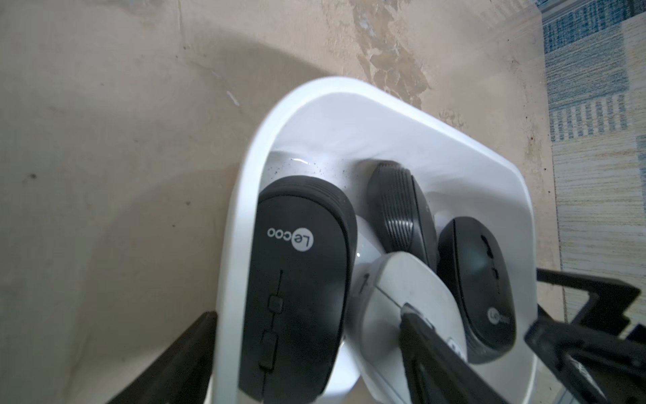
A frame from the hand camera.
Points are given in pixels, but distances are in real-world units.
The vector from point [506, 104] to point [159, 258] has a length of 0.467 metres.
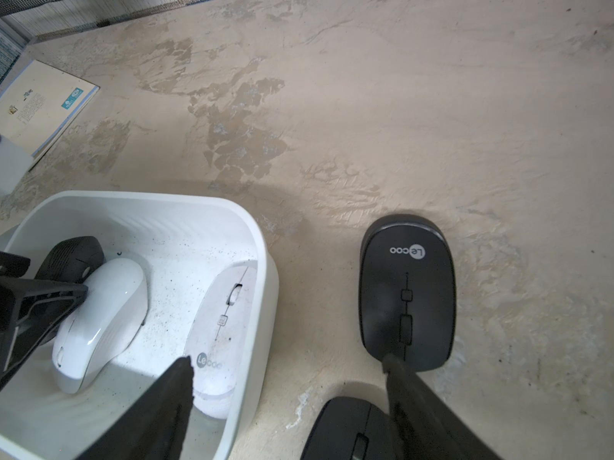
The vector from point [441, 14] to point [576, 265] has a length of 0.263 metres.
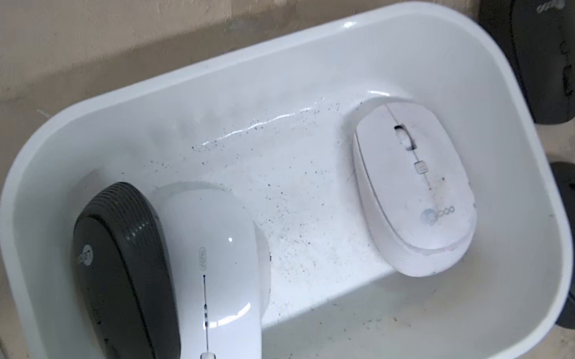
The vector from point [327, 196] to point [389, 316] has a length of 0.078 metres.
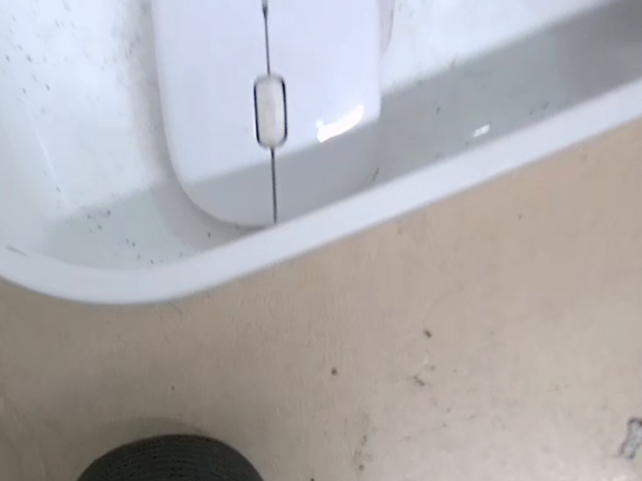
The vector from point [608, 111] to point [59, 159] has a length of 0.129 metres.
